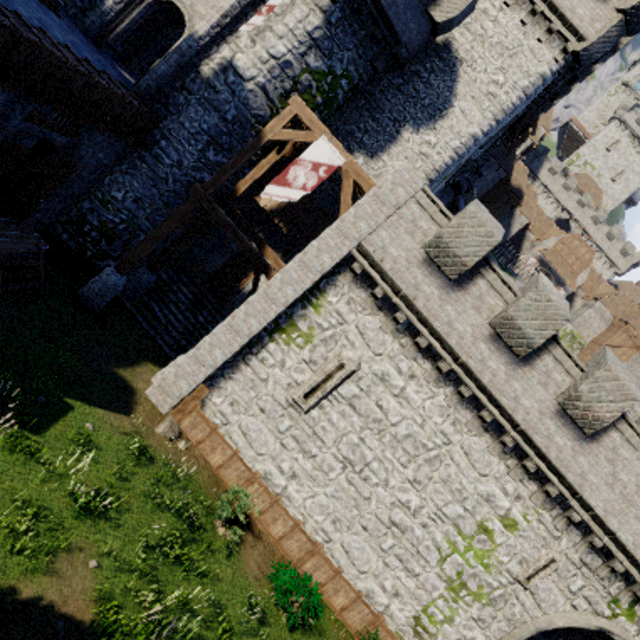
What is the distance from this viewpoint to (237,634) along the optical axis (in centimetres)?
1374

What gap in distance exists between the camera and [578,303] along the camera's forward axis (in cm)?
6296

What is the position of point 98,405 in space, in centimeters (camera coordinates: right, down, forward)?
(-601, 227, 1504)

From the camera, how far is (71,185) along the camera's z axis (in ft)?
59.6

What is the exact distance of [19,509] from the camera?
10839 millimetres

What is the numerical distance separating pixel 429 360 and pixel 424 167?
30.2 ft

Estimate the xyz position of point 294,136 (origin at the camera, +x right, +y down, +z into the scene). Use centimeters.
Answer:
(-79, -594, 1695)

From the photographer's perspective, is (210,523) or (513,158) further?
(513,158)

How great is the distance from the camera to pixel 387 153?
21981 millimetres

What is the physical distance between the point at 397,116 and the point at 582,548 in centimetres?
1694

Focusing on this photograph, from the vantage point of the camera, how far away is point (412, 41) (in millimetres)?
19248

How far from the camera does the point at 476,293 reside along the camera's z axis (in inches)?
626

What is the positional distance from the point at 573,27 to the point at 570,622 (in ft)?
69.6

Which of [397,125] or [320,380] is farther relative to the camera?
[397,125]

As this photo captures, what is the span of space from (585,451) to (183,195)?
1619 centimetres

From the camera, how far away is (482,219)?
49.7 feet

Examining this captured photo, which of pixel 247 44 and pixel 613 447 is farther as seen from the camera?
pixel 247 44

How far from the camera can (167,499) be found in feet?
47.4

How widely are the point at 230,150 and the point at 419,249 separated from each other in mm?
8516

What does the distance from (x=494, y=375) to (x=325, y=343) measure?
525 centimetres

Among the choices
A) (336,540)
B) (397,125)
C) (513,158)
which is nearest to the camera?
(336,540)

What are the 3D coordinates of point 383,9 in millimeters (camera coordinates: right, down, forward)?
(2260, -10963, 18088)

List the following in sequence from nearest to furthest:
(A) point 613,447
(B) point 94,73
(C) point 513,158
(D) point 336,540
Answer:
(B) point 94,73, (A) point 613,447, (D) point 336,540, (C) point 513,158
